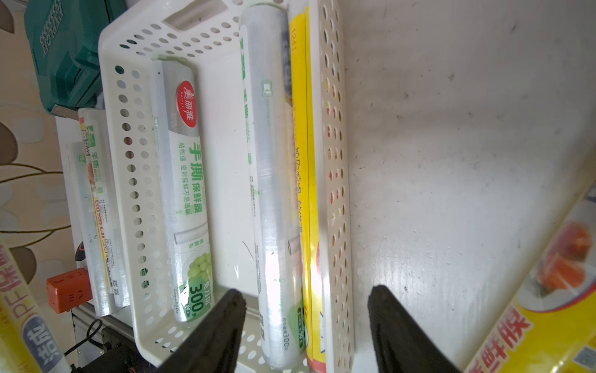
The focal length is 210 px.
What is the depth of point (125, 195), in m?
0.24
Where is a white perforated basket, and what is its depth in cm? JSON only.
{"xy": [141, 38], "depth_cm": 21.7}
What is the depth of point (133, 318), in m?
0.26
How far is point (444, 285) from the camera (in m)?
0.17
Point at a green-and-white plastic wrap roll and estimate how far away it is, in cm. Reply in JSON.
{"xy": [264, 20], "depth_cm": 17.0}
